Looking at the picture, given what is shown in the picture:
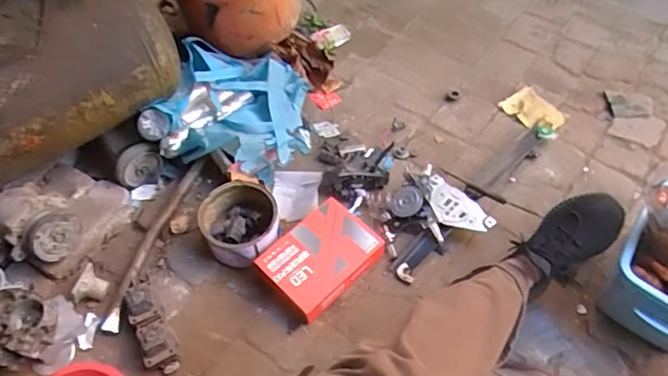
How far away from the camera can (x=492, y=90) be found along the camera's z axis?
1283 millimetres

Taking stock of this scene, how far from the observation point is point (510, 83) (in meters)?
1.311

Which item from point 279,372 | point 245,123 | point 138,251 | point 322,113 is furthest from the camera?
point 322,113

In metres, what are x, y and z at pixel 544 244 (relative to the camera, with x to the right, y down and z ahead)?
(0.355, 0.095, 0.861)

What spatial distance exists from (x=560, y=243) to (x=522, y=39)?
76.8 cm

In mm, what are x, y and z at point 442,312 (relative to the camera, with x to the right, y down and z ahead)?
(163, 188, 768)

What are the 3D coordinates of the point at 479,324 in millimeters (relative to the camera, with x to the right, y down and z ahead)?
(224, 211, 788)

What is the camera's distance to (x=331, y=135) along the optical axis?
3.943 feet

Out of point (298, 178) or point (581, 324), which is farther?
point (298, 178)

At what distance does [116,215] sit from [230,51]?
516mm

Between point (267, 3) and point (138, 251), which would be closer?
point (138, 251)

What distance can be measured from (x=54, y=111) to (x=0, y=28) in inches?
6.01

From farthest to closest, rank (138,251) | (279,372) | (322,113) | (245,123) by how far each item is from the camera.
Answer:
(322,113) → (245,123) → (138,251) → (279,372)

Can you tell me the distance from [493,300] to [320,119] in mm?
638

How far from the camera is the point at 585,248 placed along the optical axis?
2.790 feet

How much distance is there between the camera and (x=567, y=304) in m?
0.951

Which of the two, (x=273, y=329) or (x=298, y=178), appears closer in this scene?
(x=273, y=329)

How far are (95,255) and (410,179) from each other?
2.196 ft

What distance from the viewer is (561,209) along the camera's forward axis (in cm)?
88.8

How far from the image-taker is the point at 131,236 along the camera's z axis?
3.487 feet

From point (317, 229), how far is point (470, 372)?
1.300ft

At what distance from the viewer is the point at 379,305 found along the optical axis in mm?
972

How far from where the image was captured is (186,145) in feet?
3.574
